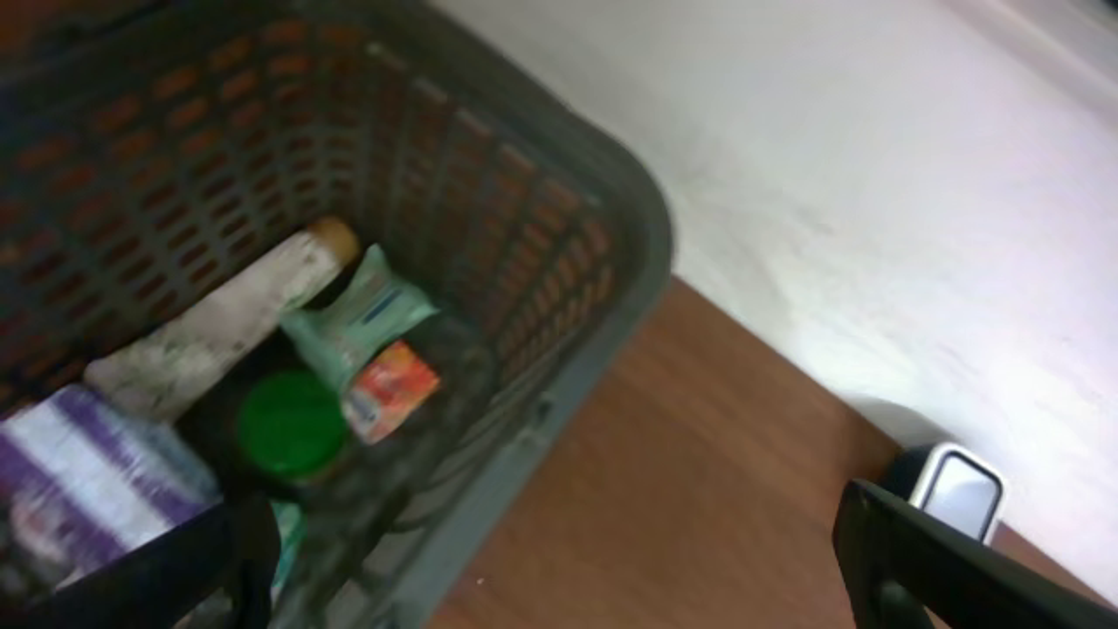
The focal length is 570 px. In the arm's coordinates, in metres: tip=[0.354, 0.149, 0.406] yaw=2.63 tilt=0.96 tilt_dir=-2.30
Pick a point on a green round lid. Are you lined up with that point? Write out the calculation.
Green round lid: pixel (292, 430)
Going straight down, the gripper lands at: (446, 562)
Error right in the image ≈ -0.089 m
Error up in the image ≈ 0.085 m
Image right, in the arm's axes = (cos(yaw), sin(yaw)) = (cos(2.63), sin(2.63)) = (-0.872, 0.490)
Image up, in the arm's axes = (-sin(yaw), cos(yaw)) = (-0.490, -0.872)
Move = error right × image right + error up × image up = -0.089 × (-0.872, 0.490) + 0.085 × (-0.490, -0.872) = (0.036, -0.118) m
Goal = tip + move = (0.354, 0.149) + (0.036, -0.118) = (0.390, 0.031) m
Length of the move = √(0.036² + (-0.118)²) = 0.123 m
Lined up (within 0.02 m)? 0.123 ≥ 0.02, so no
